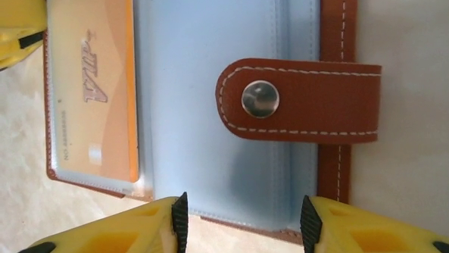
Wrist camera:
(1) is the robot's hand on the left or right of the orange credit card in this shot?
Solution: right
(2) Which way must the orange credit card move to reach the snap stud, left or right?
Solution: right
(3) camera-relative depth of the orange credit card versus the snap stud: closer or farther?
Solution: farther
